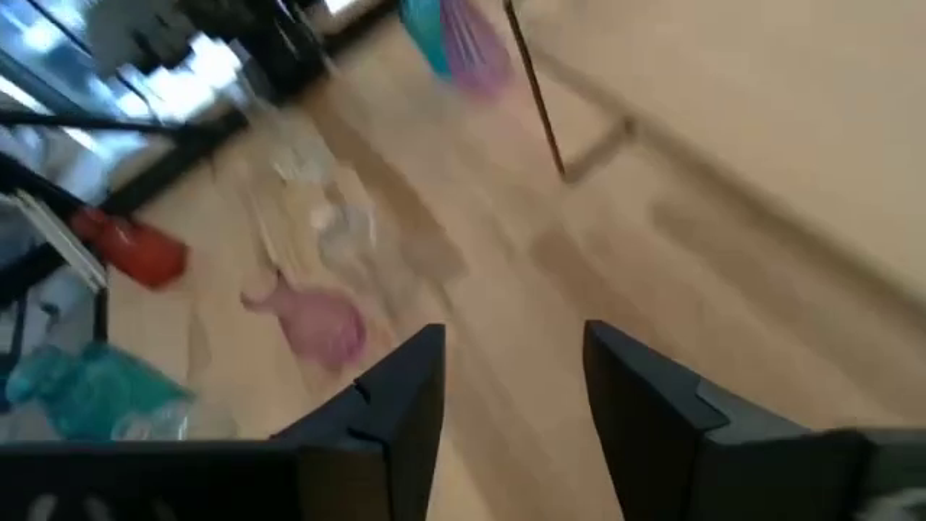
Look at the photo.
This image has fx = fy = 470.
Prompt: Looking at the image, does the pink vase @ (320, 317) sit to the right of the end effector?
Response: No

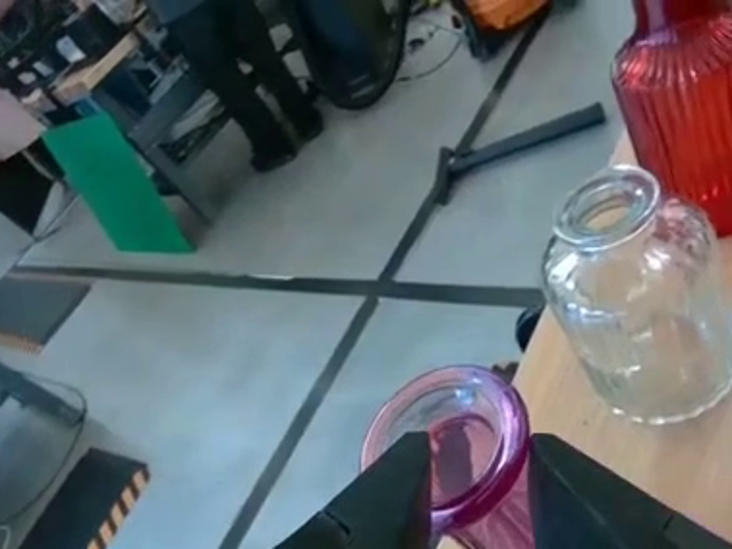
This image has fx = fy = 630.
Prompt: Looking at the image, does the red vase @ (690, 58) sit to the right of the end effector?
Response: Yes

